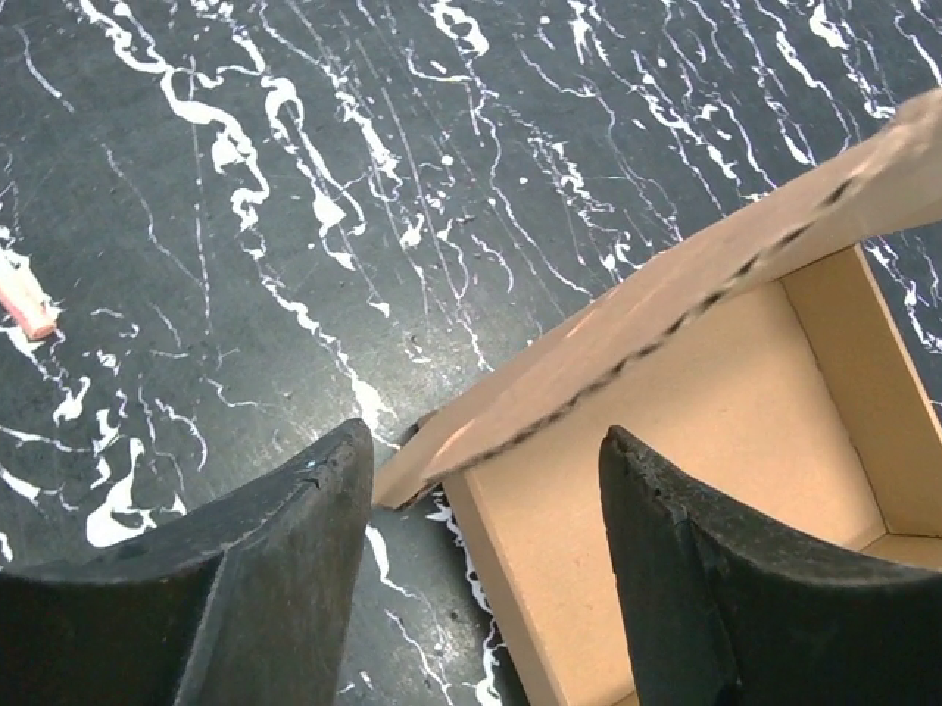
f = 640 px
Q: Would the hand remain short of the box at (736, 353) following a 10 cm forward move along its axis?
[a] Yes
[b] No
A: a
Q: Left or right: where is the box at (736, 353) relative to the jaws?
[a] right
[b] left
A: a
